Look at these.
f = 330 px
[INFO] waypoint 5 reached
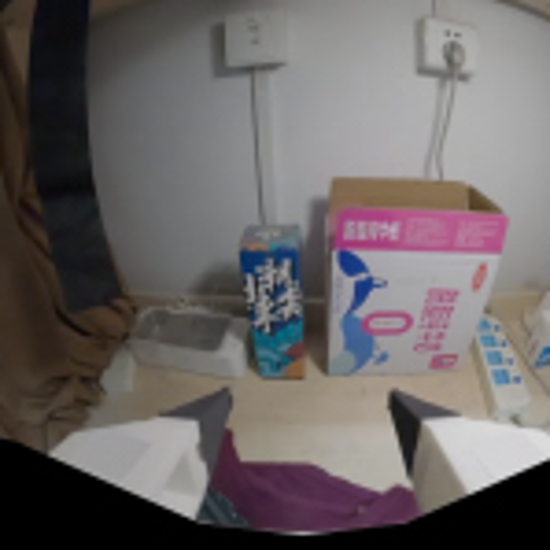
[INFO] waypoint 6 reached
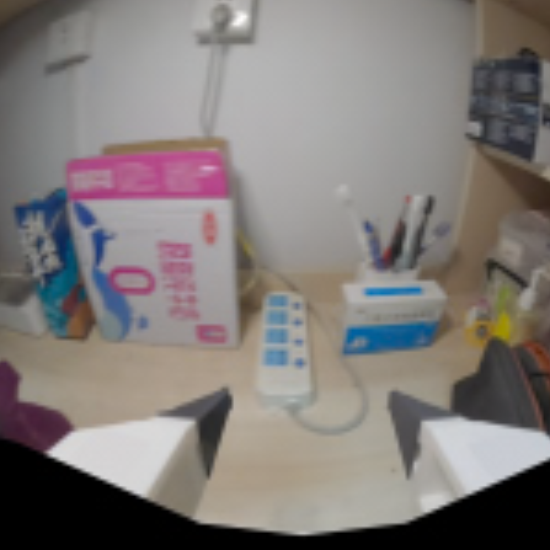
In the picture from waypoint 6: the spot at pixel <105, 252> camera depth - 15 inches
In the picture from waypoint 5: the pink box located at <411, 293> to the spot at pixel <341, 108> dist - 12 inches
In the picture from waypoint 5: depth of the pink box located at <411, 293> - 15 inches
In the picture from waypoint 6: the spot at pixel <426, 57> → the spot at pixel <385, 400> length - 22 inches
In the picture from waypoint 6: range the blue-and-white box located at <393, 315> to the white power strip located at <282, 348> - 6 inches
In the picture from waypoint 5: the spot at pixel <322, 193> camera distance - 21 inches
